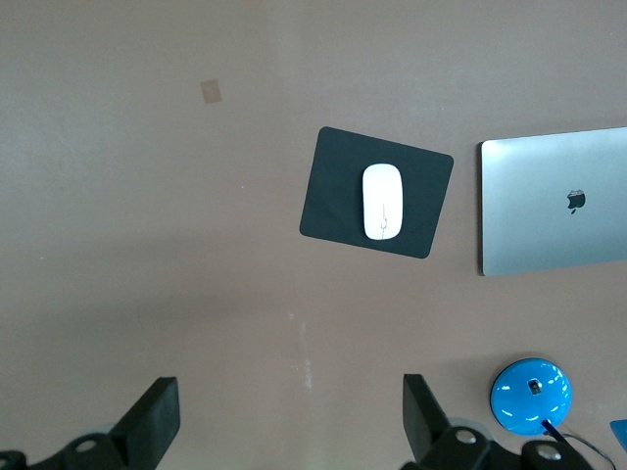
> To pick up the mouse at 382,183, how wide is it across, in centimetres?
5.8 cm.
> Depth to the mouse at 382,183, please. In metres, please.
0.558 m.
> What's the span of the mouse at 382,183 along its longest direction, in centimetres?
11.2 cm.
